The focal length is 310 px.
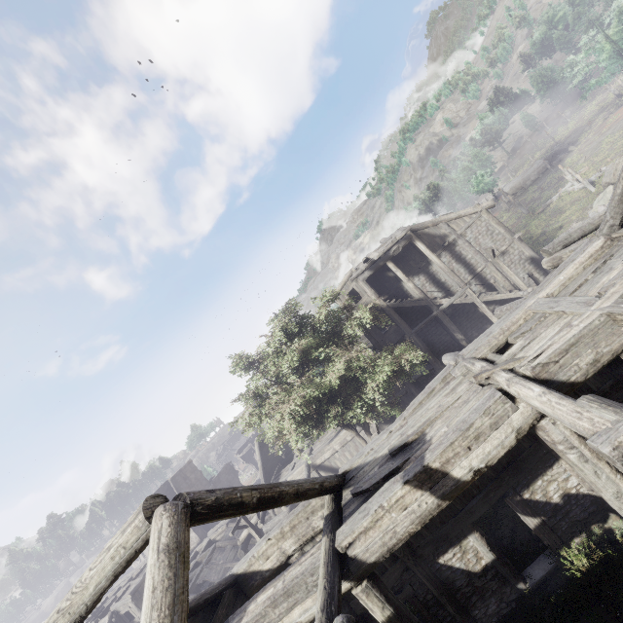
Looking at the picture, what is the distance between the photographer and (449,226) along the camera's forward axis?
22516 millimetres

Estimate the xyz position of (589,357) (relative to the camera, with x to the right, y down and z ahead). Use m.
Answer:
(4.87, 0.81, 5.46)

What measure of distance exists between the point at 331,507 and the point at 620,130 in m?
48.0

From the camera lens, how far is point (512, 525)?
996 cm

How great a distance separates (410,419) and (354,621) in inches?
172

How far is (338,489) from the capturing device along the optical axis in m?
7.86

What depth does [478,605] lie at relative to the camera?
848cm

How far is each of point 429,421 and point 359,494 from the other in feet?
7.31

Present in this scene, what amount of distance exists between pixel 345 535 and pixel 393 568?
4.12m

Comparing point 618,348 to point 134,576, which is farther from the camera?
point 134,576

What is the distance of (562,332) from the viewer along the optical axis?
579cm

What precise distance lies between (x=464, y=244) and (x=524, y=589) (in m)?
19.3

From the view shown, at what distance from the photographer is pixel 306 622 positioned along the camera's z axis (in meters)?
6.17

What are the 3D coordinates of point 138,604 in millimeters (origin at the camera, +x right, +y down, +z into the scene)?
(-15306, 25912, 27594)

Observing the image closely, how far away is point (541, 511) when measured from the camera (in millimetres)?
8203

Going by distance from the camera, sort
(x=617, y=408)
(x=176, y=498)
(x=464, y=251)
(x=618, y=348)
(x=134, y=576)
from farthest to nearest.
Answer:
(x=134, y=576) > (x=464, y=251) > (x=618, y=348) > (x=176, y=498) > (x=617, y=408)

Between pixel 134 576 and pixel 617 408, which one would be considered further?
pixel 134 576

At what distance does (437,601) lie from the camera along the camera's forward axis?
8.62 m

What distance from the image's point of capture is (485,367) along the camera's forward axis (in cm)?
679

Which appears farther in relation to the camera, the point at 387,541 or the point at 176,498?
the point at 387,541

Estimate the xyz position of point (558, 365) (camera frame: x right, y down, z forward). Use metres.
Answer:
(4.41, 0.97, 5.57)

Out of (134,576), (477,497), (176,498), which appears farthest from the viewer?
(134,576)

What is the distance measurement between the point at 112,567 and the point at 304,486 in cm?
353
